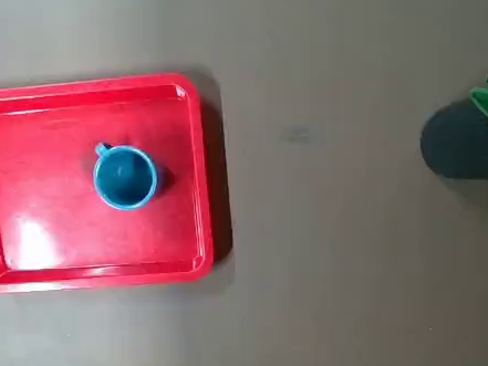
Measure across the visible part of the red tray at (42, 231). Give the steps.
True size ≈ 26.3 cm
Edge pixels: (70, 83), (88, 287)
Size in the image = √((88 − 70)² + (287 − 83)²) = 205 px
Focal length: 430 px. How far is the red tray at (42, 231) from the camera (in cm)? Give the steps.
Depth = focal length × true size ÷ size in the image = 430 × 26.3 ÷ 205 = 55.2 cm
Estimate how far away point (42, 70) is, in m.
0.561
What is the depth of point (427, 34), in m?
0.533
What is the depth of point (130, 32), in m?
0.548
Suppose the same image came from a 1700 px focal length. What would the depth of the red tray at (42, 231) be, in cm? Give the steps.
Depth = focal length × true size ÷ size in the image = 1700 × 26.3 ÷ 205 = 218.1 cm
